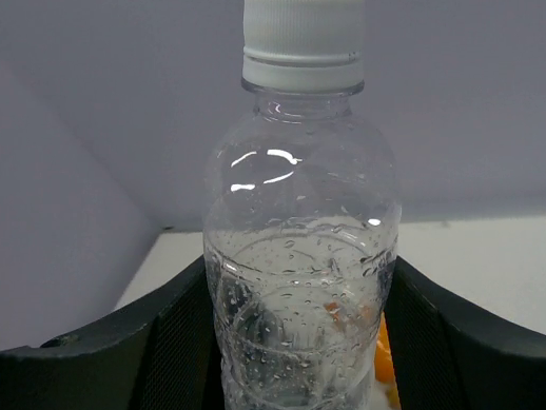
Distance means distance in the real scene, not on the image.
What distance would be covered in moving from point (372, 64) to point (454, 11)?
0.390ft

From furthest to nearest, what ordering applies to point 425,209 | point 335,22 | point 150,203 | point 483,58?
point 150,203 → point 425,209 → point 483,58 → point 335,22

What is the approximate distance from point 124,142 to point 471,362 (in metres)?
0.894

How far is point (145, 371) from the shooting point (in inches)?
2.89

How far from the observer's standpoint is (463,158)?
577mm

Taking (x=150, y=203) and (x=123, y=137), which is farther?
(x=150, y=203)

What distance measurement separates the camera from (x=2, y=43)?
78.7cm

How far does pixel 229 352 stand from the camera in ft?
0.446

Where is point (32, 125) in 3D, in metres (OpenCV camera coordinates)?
(-0.452, -0.149, 0.808)

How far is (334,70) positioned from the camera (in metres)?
0.109

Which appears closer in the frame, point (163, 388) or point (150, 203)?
point (163, 388)

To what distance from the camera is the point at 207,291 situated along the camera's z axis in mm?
120

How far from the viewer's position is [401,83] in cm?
53.5

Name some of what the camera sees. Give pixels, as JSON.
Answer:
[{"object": "clear bottle", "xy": [298, 260]}]

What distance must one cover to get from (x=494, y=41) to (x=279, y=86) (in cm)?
44.8

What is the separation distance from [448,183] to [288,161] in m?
0.562

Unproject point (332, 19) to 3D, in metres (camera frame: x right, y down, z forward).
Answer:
(0.015, -0.047, 0.103)

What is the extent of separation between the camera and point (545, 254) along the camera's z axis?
1.812 ft
